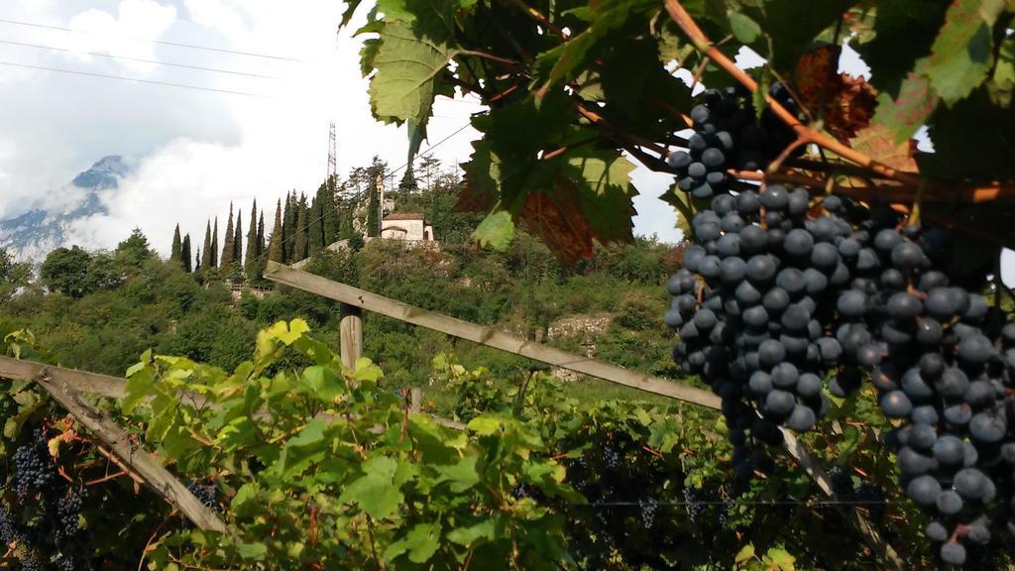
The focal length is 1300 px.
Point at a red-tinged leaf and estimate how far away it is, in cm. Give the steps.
Position in the image: (835, 93)
Opposite edges: (804, 54), (861, 129)
Size in pixels = sqrt((861 - 804)^2 + (129 - 54)^2) = 94 px
Actual size: about 5.7 cm
Depth = focal length * actual size / size in pixels = 1300 * 5.7 / 94 = 78.8 cm
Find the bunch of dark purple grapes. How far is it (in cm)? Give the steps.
Position in the image: (730, 139)
Opposite edges: (677, 180), (789, 92)
Size in pixels = sqrt((789 - 677)^2 + (180 - 92)^2) = 142 px
Actual size: about 8.8 cm
Depth = focal length * actual size / size in pixels = 1300 * 8.8 / 142 = 80.6 cm
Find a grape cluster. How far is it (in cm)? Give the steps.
Position in the image: (764, 313)
Opposite edges: (758, 470), (772, 185)
Size in pixels = sqrt((772 - 758)^2 + (470 - 185)^2) = 285 px
Actual size: about 16.3 cm
Depth = focal length * actual size / size in pixels = 1300 * 16.3 / 285 = 74.4 cm
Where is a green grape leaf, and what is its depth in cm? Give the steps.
Position in the image: (408, 72)
Opposite edges: (395, 123), (419, 23)
Size in pixels = sqrt((419 - 395)^2 + (123 - 23)^2) = 103 px
Actual size: about 8.4 cm
Depth = focal length * actual size / size in pixels = 1300 * 8.4 / 103 = 106.0 cm
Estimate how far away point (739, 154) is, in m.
0.794
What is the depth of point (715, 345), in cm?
79.0
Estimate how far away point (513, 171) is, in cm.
98.7
